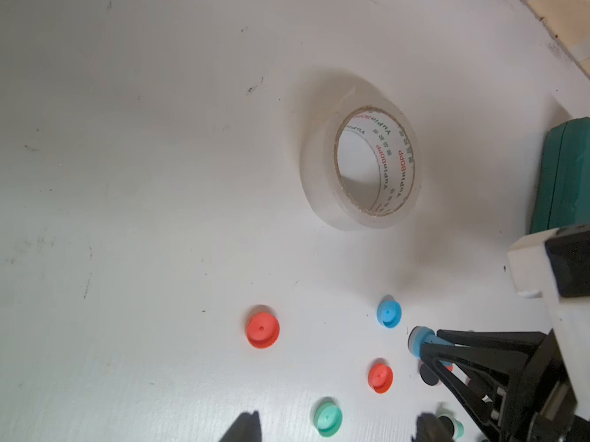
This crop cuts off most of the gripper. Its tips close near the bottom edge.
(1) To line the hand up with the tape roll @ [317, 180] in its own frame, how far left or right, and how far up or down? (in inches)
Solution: 0.6 in to the left, then 1.5 in up
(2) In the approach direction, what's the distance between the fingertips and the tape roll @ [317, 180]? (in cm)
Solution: 16.7 cm
